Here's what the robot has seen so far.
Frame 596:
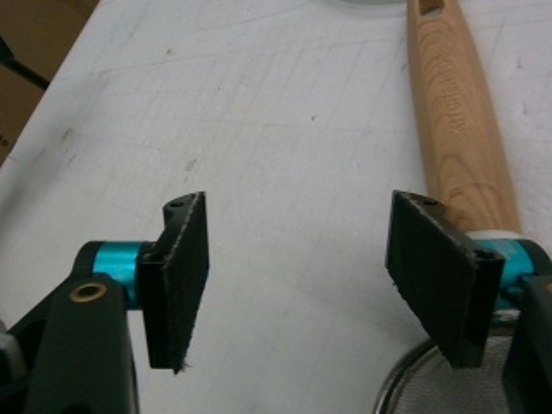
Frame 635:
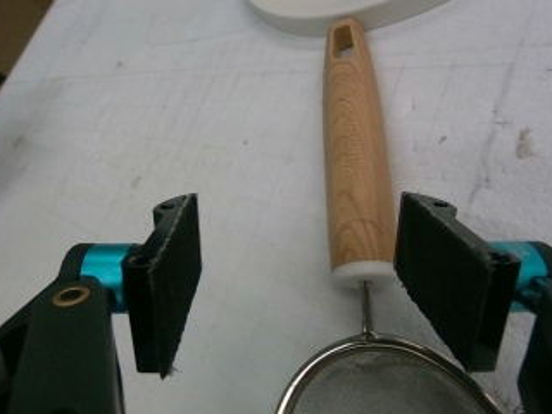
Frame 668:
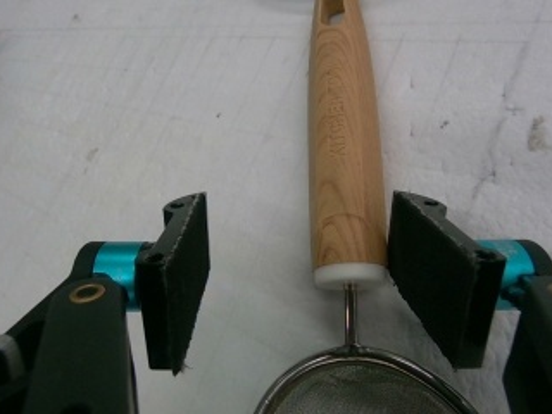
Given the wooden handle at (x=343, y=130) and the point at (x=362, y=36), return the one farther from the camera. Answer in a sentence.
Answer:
Comparing the wooden handle at (x=343, y=130) with the point at (x=362, y=36), the object at greater depth is the point at (x=362, y=36).
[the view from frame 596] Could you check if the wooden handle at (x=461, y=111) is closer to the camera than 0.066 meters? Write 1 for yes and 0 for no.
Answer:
0
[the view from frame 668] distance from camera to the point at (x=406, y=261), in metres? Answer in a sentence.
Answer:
The distance from the camera to the point at (x=406, y=261) is 0.086 meters.
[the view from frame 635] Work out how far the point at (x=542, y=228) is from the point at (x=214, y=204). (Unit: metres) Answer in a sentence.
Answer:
Taking depth into account, the point at (x=542, y=228) and the point at (x=214, y=204) are 0.132 meters apart.
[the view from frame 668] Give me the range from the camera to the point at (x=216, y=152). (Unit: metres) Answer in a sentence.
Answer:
The camera sees the point at (x=216, y=152) at a depth of 0.161 meters.
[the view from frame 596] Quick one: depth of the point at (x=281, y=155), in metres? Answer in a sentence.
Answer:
The point at (x=281, y=155) sits 0.182 meters from the camera.
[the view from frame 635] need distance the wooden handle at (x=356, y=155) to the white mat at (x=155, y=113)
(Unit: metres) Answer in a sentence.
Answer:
The white mat at (x=155, y=113) lies at a distance from the wooden handle at (x=356, y=155) of about 0.169 meters.
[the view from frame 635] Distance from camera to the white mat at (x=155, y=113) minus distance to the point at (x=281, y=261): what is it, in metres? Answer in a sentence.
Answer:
From the viewpoint, the white mat at (x=155, y=113) is farther than the point at (x=281, y=261) by approximately 0.099 meters.
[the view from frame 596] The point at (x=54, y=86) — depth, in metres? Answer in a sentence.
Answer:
Along the camera's viewing axis, the point at (x=54, y=86) is 0.496 meters out.
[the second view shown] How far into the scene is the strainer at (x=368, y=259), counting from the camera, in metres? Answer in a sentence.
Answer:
In camera coordinates, the strainer at (x=368, y=259) has a depth of 0.117 meters.
